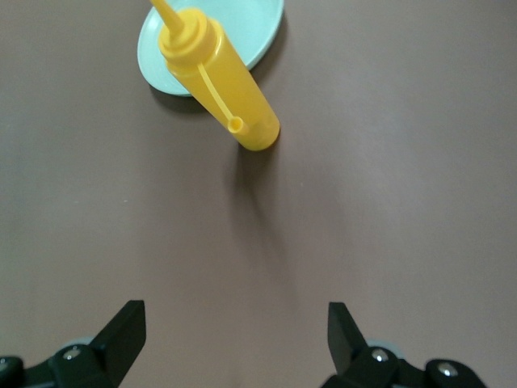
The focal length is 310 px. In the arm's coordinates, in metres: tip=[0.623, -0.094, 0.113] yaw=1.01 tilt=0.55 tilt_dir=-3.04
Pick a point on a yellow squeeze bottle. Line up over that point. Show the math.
Yellow squeeze bottle: at (203, 61)
Spot straight below the gripper: (295, 303)
Offset right in the picture ≈ -0.021 m
Offset up in the picture ≈ 0.154 m
Picture right, in the arm's axes = (cos(yaw), sin(yaw)) = (cos(1.01), sin(1.01)) = (0.532, 0.847)
Picture up, in the arm's axes = (-sin(yaw), cos(yaw)) = (-0.847, 0.532)
Move = offset right × picture right + offset up × picture up = -0.021 × (0.532, 0.847) + 0.154 × (-0.847, 0.532) = (-0.142, 0.064) m
Target = tip + move = (0.623, -0.094) + (-0.142, 0.064) = (0.481, -0.030) m
Distance to move = √((-0.142)² + 0.064²) = 0.156 m
Lined up to begin with (within 0.02 m)? 0.156 ≥ 0.02, so no
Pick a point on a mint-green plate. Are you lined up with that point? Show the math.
Mint-green plate: at (250, 22)
Spot straight below the gripper: (295, 303)
Offset right in the picture ≈ -0.039 m
Offset up in the picture ≈ 0.320 m
Picture right, in the arm's axes = (cos(yaw), sin(yaw)) = (cos(1.01), sin(1.01)) = (0.532, 0.847)
Picture up, in the arm's axes = (-sin(yaw), cos(yaw)) = (-0.847, 0.532)
Move = offset right × picture right + offset up × picture up = -0.039 × (0.532, 0.847) + 0.320 × (-0.847, 0.532) = (-0.292, 0.137) m
Target = tip + move = (0.623, -0.094) + (-0.292, 0.137) = (0.331, 0.043) m
Distance to move = √((-0.292)² + 0.137²) = 0.323 m
Lined up (within 0.02 m)? 0.323 ≥ 0.02, so no
